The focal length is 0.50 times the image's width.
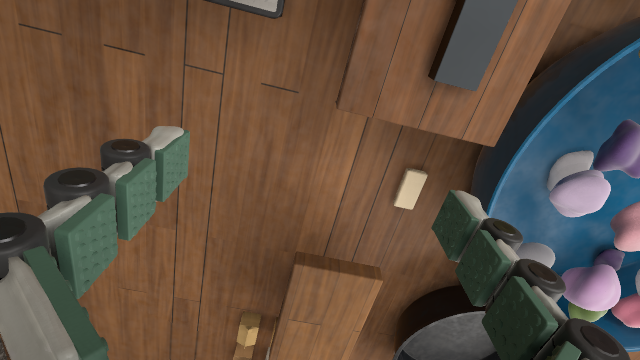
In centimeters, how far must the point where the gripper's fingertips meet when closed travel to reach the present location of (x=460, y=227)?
6.2

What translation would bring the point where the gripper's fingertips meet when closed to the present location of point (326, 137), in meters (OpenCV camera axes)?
(0.026, -0.170, 1.160)

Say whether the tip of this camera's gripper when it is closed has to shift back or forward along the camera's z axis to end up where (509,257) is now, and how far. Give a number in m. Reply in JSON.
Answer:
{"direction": "back", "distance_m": 0.039}

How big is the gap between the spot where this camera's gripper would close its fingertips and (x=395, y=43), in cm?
82.8

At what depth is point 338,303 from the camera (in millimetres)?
1319

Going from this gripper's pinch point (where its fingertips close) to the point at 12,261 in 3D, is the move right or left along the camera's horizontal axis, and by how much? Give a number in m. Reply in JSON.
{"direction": "left", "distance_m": 0.061}

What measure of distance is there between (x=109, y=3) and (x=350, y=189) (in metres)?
1.091

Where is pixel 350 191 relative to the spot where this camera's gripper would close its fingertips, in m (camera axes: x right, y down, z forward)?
(0.132, 0.049, 1.274)

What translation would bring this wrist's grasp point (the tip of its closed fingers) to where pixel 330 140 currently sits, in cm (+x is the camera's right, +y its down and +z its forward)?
(4.2, -15.9, 116.6)

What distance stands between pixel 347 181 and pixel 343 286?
1.395 ft

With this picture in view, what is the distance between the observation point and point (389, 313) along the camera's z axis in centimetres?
177.2

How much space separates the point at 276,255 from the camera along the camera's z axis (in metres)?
1.593

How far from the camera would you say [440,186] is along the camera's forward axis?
1407 mm

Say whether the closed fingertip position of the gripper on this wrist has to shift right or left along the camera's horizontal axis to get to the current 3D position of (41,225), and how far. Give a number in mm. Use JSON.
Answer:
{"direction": "left", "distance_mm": 62}

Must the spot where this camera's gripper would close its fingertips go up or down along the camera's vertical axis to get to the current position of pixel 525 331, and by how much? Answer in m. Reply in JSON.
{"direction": "down", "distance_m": 0.042}

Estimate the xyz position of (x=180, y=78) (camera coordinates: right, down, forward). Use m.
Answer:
(-0.511, -0.372, 1.209)

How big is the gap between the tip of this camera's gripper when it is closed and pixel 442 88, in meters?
0.882

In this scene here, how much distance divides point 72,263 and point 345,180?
1.330 meters

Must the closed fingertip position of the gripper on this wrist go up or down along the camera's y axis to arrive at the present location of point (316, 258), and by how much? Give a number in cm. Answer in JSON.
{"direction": "down", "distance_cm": 30.4}

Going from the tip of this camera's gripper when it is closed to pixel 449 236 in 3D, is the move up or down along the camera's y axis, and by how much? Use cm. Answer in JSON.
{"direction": "down", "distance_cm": 2.3}
